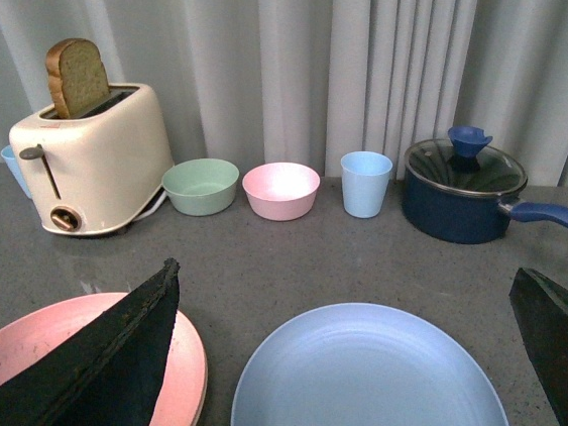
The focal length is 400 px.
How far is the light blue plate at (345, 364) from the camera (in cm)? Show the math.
Actual size: about 20.7 cm
Edges: (247, 364), (476, 364)
Size in pixels = 476 - 247 = 229 px
Depth = focal length * actual size / size in pixels = 400 * 20.7 / 229 = 36.2 cm
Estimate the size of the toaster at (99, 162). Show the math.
Actual size: about 21.7 cm
Edges: (28, 187), (168, 139)
Size in pixels = sqrt((168 - 28)^2 + (187 - 139)^2) = 148 px
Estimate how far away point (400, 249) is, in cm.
54.9
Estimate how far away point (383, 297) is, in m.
0.47
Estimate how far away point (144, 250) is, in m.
0.54
